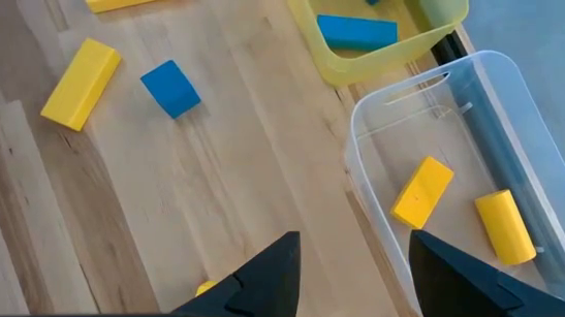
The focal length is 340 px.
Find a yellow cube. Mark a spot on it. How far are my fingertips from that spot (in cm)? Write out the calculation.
Where the fingertips would meet: at (360, 243), depth ≈ 10.9 cm
Yellow cube: at (418, 197), depth ≈ 29.2 cm
Ahead = object depth − fingertip depth = 29.2 − 10.9 = 18.3 cm
Right of the fingertips ≈ 6.8 cm
Down from the fingertips ≈ -0.9 cm
Distance = √(ahead² + right² + down²) = √(18.3² + 6.8² + (-0.9)²) = 19.5 cm
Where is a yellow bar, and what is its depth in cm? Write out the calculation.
Location: (497, 205)
Edges: (491, 194), (520, 262)
Size in the image = √((520 − 491)² + (262 − 194)²) = 74 px
Physical size ≈ 6.3 cm
Distance = focal length × physical size / size in the image = 340 × 6.3 / 74 = 28.9 cm
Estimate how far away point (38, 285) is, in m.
0.261
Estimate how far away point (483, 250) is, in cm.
31.4
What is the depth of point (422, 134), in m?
0.324
